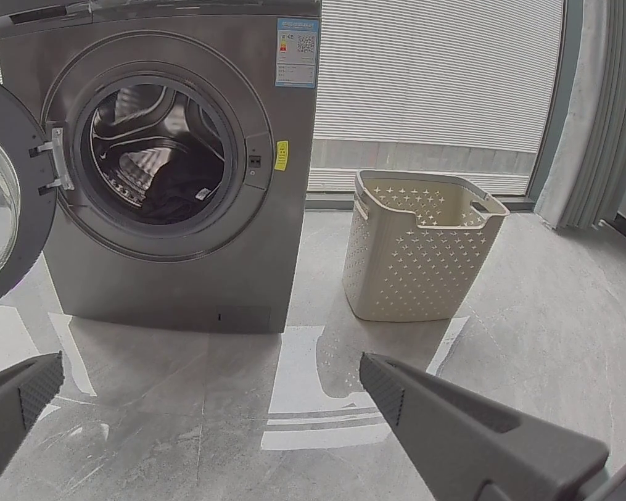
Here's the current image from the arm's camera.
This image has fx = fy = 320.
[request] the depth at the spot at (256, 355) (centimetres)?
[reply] Roughly 76.7 centimeters.
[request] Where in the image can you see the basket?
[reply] (417, 245)
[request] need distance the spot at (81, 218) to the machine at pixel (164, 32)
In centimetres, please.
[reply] Roughly 41.4 centimeters.
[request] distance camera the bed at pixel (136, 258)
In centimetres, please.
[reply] No bed in view, so I can't say.
